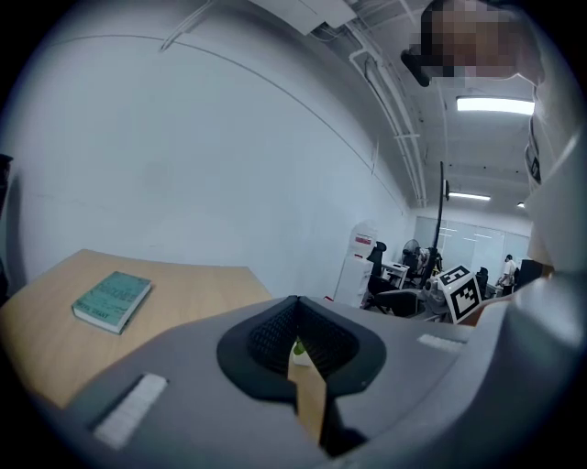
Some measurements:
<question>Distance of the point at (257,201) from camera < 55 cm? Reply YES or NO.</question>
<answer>NO</answer>
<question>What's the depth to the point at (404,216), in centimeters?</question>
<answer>335.7 cm</answer>
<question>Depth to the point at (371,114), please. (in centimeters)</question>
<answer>163.5 cm</answer>
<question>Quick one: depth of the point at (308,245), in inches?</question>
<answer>48.2 in</answer>
